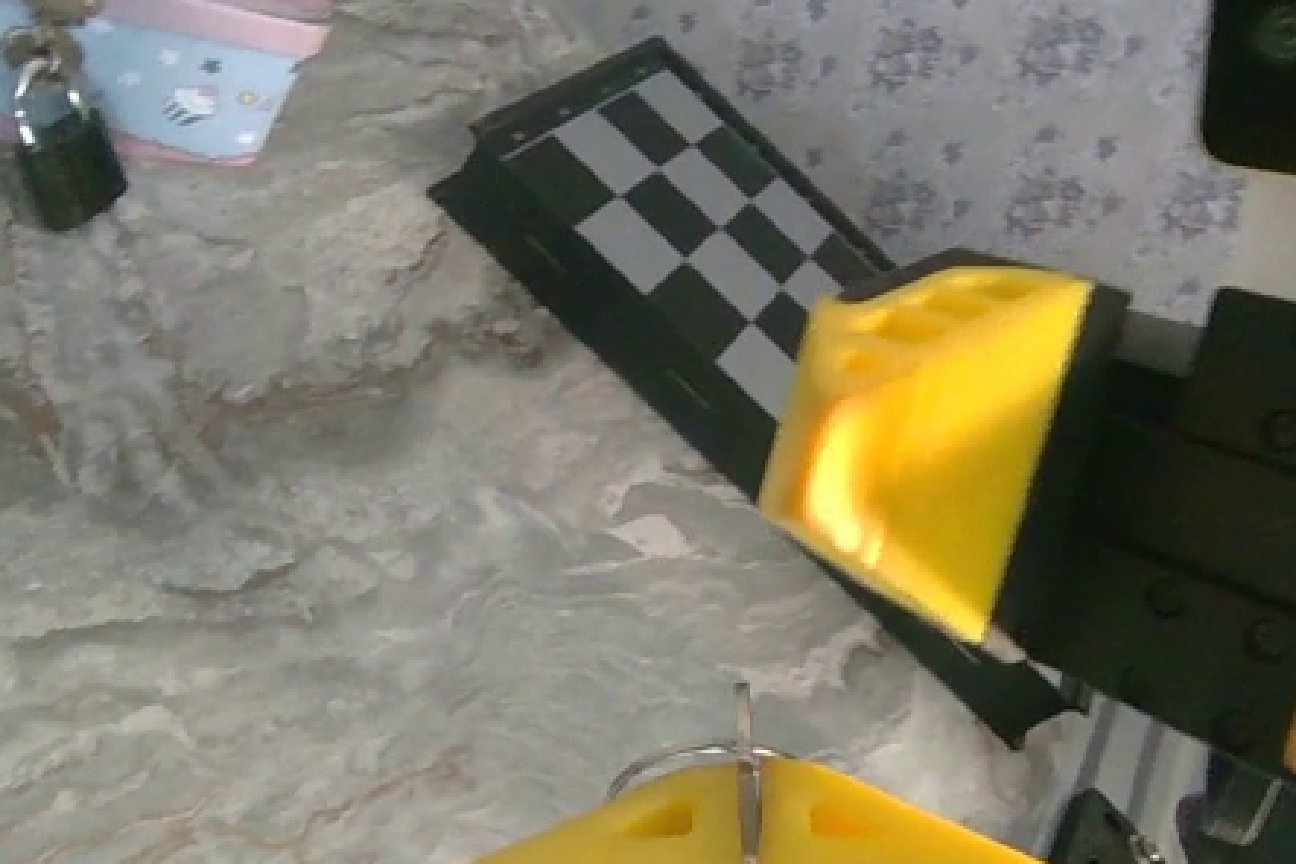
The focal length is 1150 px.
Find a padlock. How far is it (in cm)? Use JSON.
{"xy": [65, 159], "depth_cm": 36.0}
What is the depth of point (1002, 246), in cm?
67.0
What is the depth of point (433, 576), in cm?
37.9
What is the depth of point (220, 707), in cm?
31.3
